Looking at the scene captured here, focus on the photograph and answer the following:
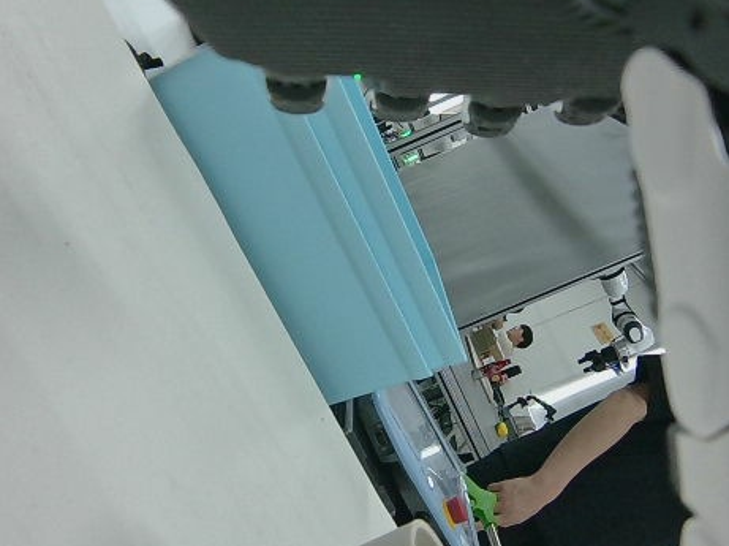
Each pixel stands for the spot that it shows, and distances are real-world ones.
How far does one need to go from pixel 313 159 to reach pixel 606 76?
1.523 ft

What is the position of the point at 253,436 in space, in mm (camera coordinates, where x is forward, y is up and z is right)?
(437, -96, -65)

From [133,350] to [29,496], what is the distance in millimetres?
108

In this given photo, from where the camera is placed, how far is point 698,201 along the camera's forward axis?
76mm

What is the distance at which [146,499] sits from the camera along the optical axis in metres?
0.307

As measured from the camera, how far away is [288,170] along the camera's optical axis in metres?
0.546

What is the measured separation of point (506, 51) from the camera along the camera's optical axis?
84mm

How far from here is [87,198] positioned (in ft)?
1.205

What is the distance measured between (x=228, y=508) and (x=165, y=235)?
6.37 inches

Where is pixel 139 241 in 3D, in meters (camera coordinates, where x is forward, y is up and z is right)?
(0.402, 0.017, -0.120)

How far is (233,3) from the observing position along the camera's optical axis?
0.082 meters

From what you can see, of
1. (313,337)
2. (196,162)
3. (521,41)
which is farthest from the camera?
(313,337)

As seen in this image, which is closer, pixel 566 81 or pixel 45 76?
pixel 566 81

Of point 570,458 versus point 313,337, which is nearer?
point 313,337

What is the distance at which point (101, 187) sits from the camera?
387 mm

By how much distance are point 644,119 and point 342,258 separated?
19.70 inches

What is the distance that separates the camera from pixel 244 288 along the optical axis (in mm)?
529

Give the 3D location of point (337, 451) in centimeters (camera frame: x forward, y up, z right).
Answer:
(57.9, -14.1, -2.1)

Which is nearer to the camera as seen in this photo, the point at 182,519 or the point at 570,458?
the point at 182,519

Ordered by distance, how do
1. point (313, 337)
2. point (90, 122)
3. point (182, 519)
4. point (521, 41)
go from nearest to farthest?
point (521, 41) → point (182, 519) → point (90, 122) → point (313, 337)

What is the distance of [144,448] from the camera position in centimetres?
32.1

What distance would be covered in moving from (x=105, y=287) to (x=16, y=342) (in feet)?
0.255

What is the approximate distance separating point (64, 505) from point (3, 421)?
36 millimetres
